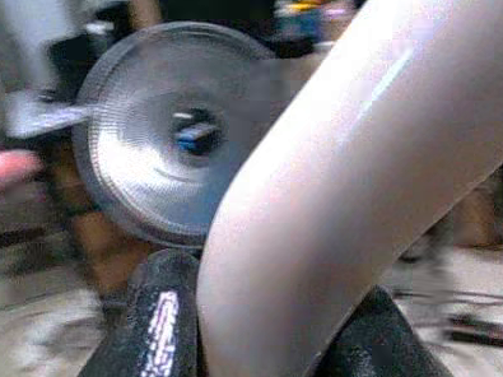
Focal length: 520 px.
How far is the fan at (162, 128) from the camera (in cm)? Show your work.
True size ≈ 40.6 cm
Endpoints: (110, 217), (223, 27)
Size in the image = sqrt((223 - 110)^2 + (217 - 27)^2) = 221 px
Distance = focal length * true size / size in the image = 520 * 40.6 / 221 = 95.5 cm
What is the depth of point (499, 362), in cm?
103.9
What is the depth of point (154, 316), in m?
0.065
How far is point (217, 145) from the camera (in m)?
0.944
